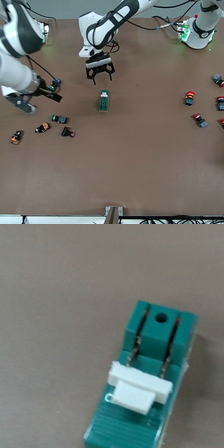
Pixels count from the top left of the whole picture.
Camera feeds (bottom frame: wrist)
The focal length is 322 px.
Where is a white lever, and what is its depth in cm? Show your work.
Location: (133, 389)
Edge pixels: (107, 379), (165, 401)
Span in pixels = sqrt((165 - 107)**2 + (401 - 379)**2) = 62 px
Actual span ~ 3.7 cm
Distance = focal length * actual span / span in pixels = 322 * 3.7 / 62 = 19.2 cm
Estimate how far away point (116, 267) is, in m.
0.30
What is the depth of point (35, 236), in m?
0.33
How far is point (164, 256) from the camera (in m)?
0.31
